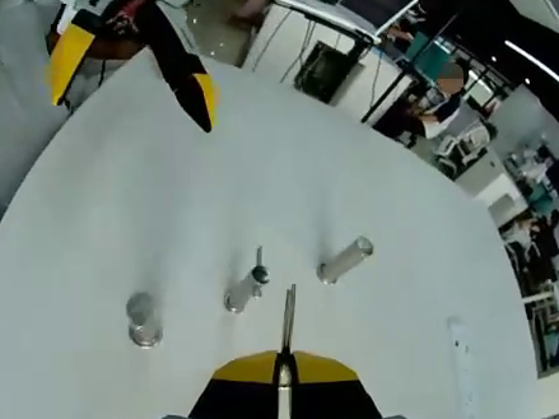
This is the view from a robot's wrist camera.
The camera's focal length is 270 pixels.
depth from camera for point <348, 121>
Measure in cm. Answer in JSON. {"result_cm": 54.3}
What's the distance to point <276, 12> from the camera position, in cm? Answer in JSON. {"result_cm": 150.8}
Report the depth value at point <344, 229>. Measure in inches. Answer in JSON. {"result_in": 13.0}
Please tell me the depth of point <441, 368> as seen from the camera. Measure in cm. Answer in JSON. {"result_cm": 26.9}
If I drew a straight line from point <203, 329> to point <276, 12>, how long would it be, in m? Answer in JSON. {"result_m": 1.974}
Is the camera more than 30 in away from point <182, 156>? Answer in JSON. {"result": false}
